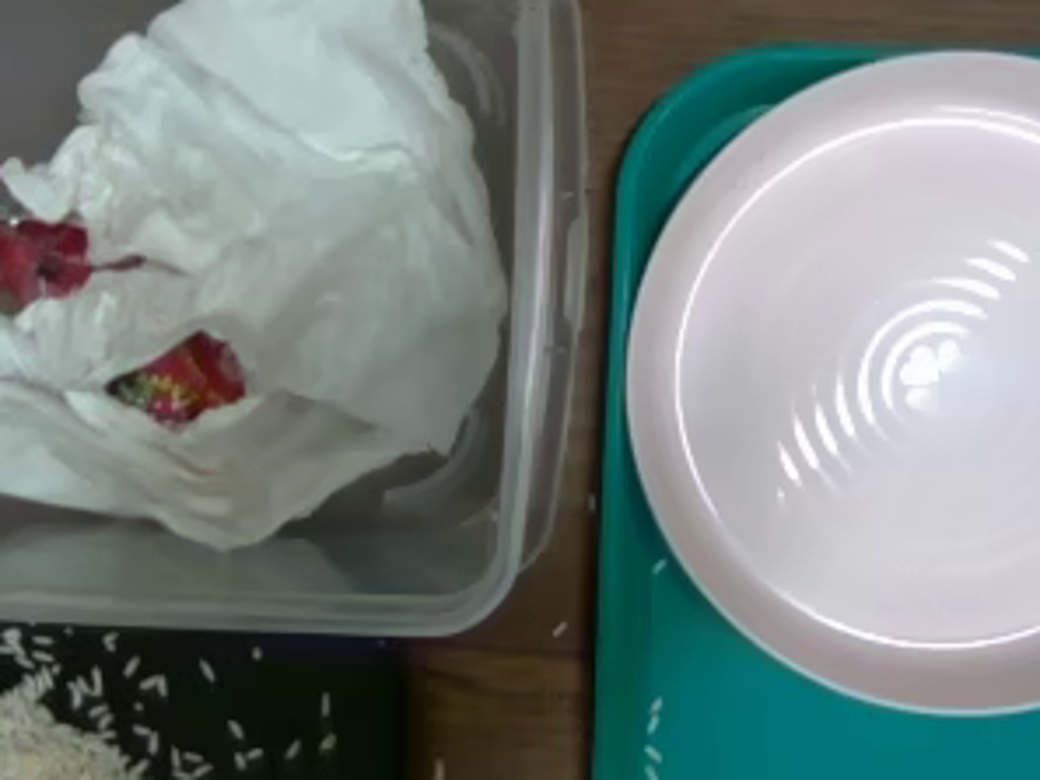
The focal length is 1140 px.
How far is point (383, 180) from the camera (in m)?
0.322
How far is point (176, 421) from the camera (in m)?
0.292
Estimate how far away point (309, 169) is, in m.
0.324
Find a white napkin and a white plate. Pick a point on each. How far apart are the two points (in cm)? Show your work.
White napkin: at (264, 166), depth ~ 32.4 cm
White plate: at (964, 358), depth ~ 33.2 cm
Offset across the image ~ 21.0 cm
Depth offset = 33.2 - 32.4 = 0.8 cm
Total distance = sqrt(offset across the image**2 + depth offset**2) = sqrt(21.0**2 + 0.8**2) = 21.0 cm
